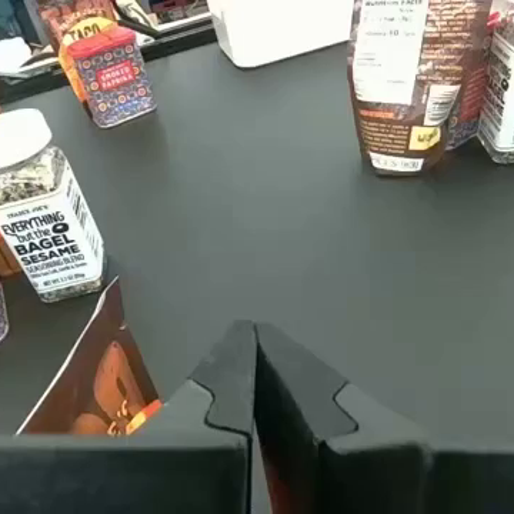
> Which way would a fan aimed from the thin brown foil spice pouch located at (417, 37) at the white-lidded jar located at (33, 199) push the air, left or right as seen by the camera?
left
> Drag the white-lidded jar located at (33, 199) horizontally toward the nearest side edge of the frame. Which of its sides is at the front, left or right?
left
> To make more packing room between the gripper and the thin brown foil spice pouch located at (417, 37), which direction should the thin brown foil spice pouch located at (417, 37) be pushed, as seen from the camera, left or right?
right
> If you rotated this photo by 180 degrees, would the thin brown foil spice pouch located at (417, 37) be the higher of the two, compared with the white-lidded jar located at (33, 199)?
no
